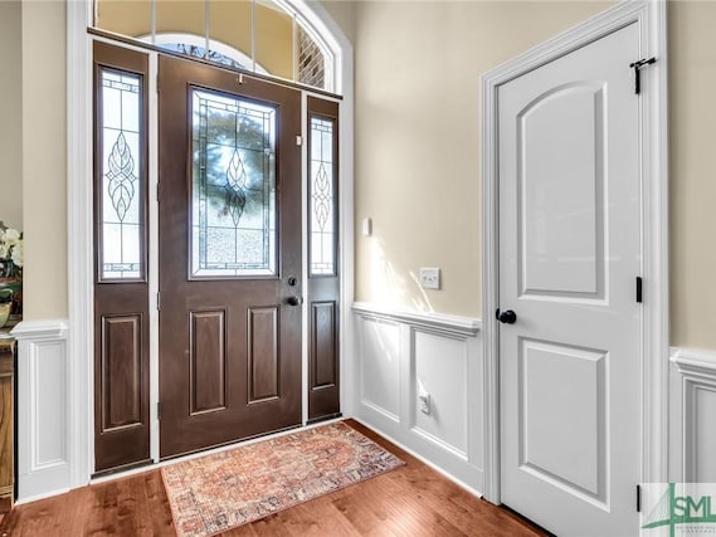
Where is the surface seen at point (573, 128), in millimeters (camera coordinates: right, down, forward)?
(862, -558, 1593)

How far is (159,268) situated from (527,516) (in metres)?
2.26

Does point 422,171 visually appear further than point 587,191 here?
Yes

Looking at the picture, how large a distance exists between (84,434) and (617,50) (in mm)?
2954

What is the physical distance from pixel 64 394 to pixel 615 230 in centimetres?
264

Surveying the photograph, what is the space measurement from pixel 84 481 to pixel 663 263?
2.79m

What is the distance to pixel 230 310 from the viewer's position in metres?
2.53

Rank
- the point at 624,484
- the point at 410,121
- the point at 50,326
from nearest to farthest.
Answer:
the point at 624,484 → the point at 50,326 → the point at 410,121

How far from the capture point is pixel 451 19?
2137 mm

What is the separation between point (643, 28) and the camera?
135cm

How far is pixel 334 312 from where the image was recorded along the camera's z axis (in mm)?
2934

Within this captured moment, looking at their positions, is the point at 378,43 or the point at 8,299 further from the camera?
the point at 378,43

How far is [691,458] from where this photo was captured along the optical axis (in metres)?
1.27

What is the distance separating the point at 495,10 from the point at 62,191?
233 centimetres

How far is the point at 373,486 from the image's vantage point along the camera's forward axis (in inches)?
82.3

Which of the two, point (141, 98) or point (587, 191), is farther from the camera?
point (141, 98)

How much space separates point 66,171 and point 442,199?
1.96 metres

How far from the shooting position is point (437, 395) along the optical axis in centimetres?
227

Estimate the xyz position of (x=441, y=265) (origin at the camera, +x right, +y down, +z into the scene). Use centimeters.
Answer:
(46, -1, 222)

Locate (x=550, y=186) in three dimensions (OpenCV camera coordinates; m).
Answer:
(0.82, -0.35, 1.69)

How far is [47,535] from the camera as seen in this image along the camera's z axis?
1745 mm

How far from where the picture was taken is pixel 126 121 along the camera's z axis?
224 centimetres

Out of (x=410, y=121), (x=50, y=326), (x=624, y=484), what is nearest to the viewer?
(x=624, y=484)
